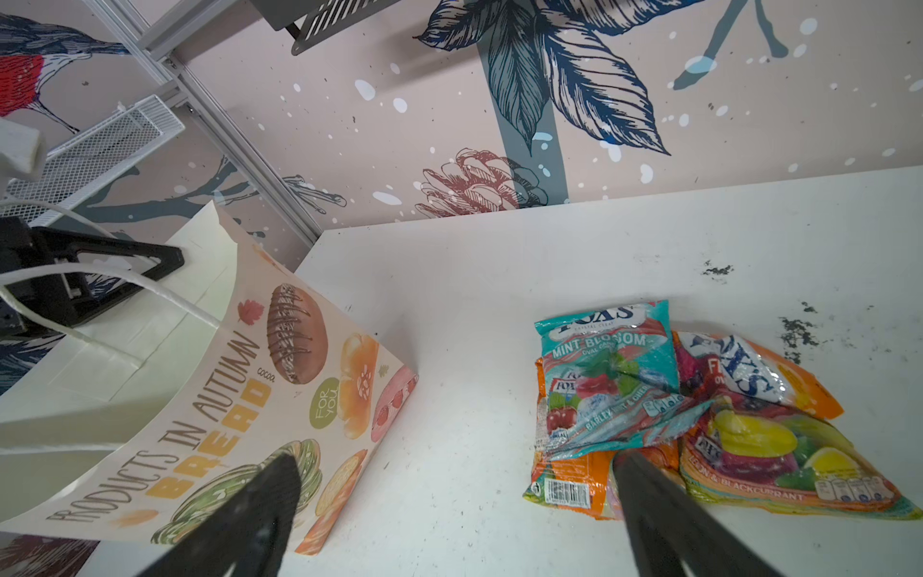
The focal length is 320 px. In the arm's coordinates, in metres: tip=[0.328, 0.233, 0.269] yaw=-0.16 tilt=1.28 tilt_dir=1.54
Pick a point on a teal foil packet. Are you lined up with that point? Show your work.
Teal foil packet: pixel (607, 350)
Going straight down, the gripper lands at: (578, 570)
Gap right in the image: about 0.071 m
Gap up in the image: about 0.140 m
Image right, in the arm's axes = (cos(yaw), sin(yaw)) = (cos(-0.16), sin(-0.16)) = (0.987, -0.159)
Image up, in the arm's axes = (-sin(yaw), cos(yaw)) = (0.159, 0.987)
Move = gap right * image right + gap up * image up = 0.071 * (0.987, -0.159) + 0.140 * (0.159, 0.987) = (0.092, 0.127) m
Target = tip + move = (0.328, 0.233) + (0.092, 0.127) = (0.420, 0.360) m
Distance to move = sqrt(0.092^2 + 0.127^2) = 0.157 m
Lined up (within 0.02 m)? 0.157 >= 0.02, so no
